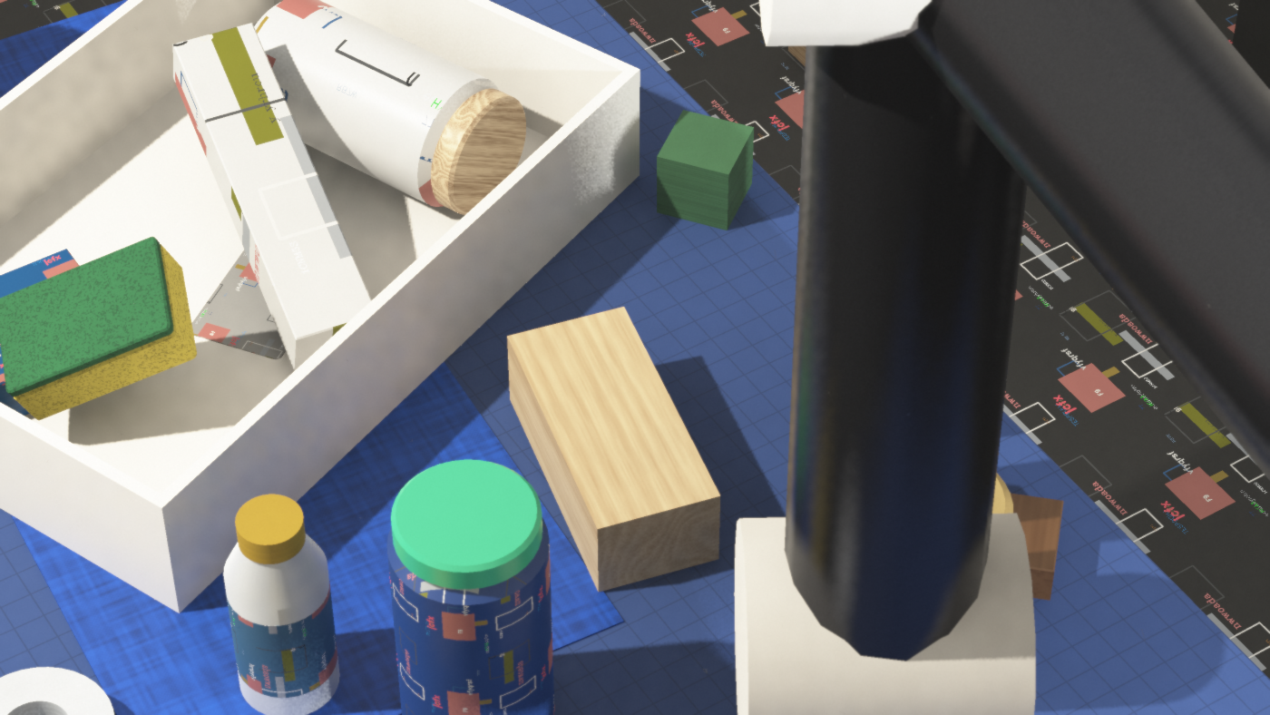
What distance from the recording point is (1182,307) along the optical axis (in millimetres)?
955

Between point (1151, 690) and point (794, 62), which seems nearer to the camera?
point (1151, 690)

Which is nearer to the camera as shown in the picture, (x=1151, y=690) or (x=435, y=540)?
(x=435, y=540)

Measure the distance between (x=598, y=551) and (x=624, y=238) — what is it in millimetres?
250

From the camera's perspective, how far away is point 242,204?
156.8 centimetres

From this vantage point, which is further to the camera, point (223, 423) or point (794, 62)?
point (794, 62)

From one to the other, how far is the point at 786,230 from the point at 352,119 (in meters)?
0.239

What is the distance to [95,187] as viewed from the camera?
5.468 ft

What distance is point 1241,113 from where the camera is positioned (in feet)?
3.124

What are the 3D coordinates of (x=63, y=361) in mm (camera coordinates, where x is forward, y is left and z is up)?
(1488, 277, -2)

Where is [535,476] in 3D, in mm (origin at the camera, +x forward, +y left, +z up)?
(1523, 49, -59)

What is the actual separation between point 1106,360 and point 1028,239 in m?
0.175

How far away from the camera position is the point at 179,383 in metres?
1.563

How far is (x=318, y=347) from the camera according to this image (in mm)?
1551

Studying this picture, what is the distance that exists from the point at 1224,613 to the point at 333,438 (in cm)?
134.2

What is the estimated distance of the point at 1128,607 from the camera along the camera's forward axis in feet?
4.802

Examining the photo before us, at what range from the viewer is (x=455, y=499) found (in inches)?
51.87
